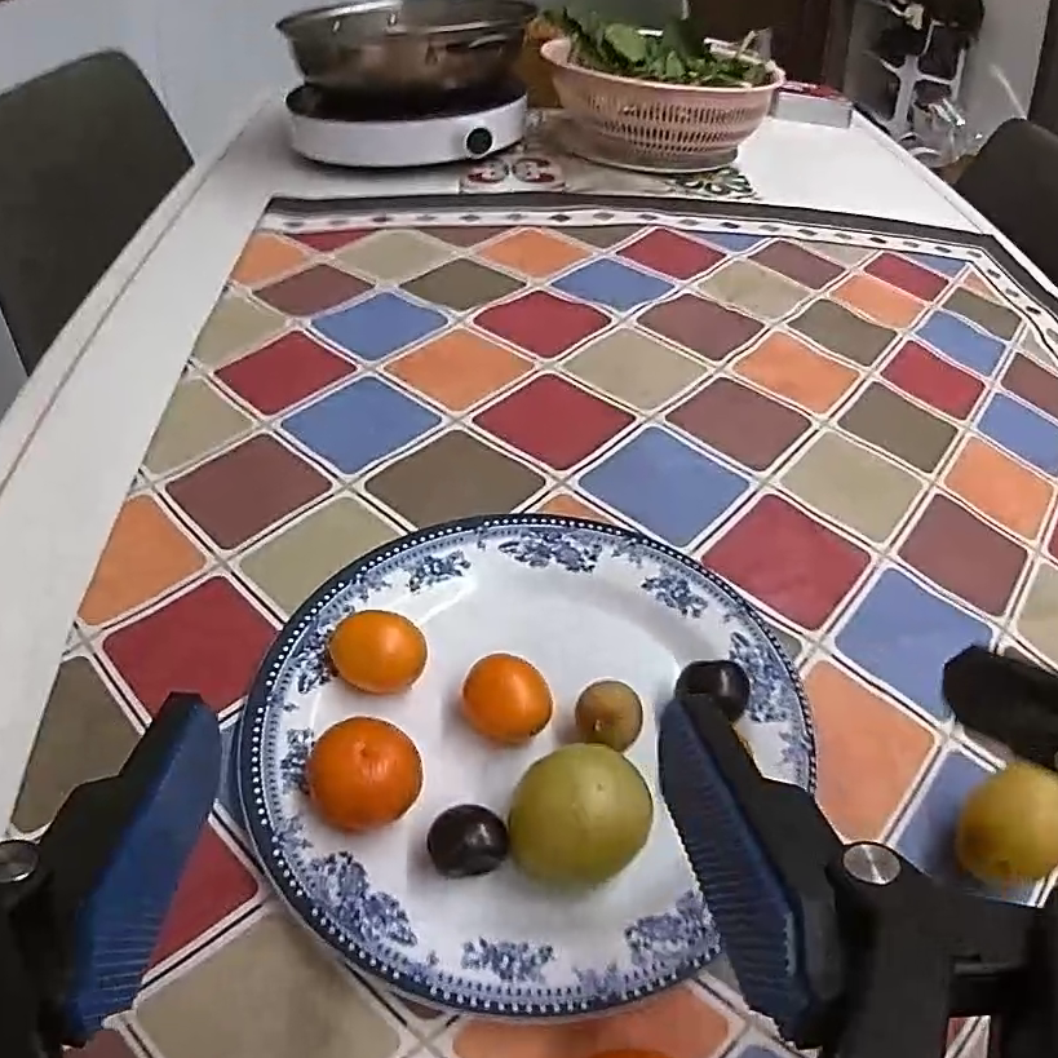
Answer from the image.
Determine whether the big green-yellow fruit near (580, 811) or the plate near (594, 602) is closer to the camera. the big green-yellow fruit
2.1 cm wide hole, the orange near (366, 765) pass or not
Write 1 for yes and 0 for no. 0
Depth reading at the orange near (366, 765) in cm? 25.6 cm
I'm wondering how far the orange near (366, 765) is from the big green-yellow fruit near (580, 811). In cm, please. 7.3 cm
